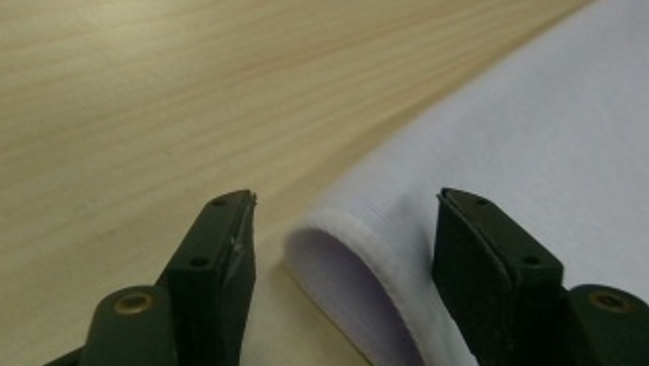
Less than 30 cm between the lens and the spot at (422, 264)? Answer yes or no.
yes
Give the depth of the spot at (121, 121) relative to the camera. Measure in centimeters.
Around 13.4 cm.
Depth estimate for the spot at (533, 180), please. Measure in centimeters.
Close to 16.8 cm.
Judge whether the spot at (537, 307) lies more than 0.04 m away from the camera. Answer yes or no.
yes
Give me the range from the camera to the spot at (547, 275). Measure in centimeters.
Its depth is about 7.0 cm.
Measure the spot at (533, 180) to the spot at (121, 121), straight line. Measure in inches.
approx 5.7 in
